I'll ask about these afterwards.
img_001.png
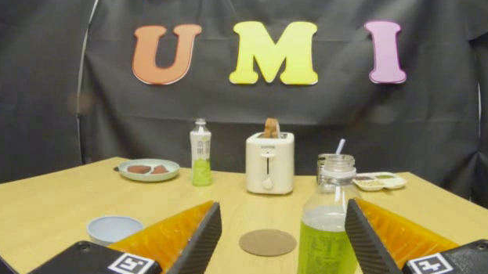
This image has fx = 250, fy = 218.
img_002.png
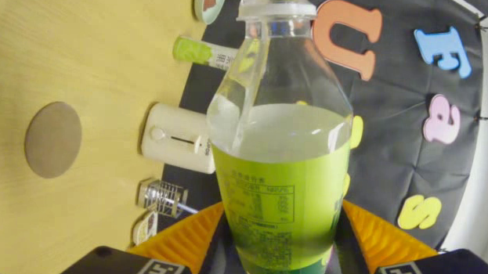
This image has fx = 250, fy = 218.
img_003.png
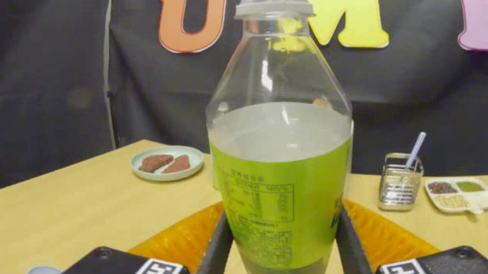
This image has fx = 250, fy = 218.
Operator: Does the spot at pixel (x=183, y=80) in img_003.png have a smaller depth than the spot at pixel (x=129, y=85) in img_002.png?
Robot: no
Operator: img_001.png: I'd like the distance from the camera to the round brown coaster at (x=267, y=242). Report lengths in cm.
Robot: 39.4
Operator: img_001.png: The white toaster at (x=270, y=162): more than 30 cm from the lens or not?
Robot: yes
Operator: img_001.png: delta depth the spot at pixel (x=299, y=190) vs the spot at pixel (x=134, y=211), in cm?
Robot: 21.5
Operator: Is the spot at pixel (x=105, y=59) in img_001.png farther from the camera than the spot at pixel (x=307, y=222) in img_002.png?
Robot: yes
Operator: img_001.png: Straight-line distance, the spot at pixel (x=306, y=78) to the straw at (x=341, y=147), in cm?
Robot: 33.7
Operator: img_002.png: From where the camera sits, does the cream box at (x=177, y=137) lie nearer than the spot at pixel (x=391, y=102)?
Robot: yes
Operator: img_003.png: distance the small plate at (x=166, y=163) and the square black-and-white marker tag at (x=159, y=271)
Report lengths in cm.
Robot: 65.1
